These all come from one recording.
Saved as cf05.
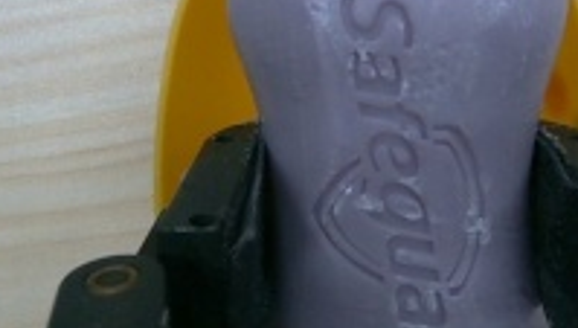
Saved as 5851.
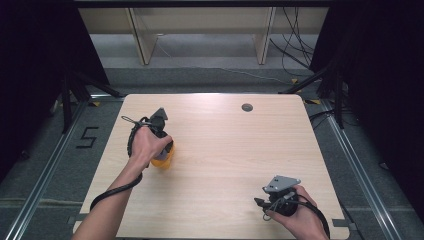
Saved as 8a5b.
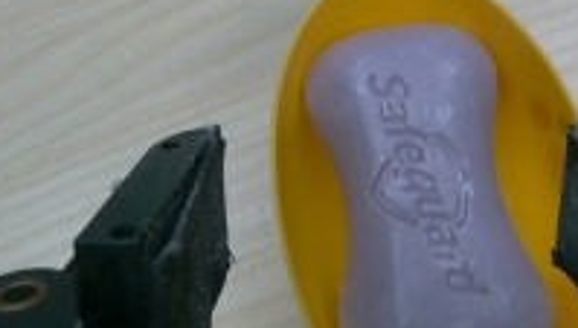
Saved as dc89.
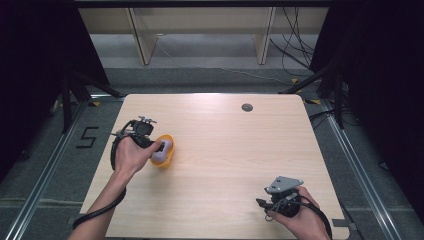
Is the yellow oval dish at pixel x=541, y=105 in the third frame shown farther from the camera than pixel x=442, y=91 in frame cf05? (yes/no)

Yes.

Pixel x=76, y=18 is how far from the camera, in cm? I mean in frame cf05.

16.3 centimetres.

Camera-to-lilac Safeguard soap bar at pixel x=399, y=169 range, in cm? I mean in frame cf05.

8.2 centimetres.

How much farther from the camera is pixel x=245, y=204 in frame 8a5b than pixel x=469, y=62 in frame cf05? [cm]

13.5 centimetres.

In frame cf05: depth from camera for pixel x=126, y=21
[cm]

16.2 centimetres.

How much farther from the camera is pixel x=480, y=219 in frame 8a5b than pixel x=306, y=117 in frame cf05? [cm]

6.1 centimetres.

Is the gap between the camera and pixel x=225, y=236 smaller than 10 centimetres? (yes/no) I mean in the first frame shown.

Yes.

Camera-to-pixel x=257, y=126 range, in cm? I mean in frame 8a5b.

21.8 centimetres.

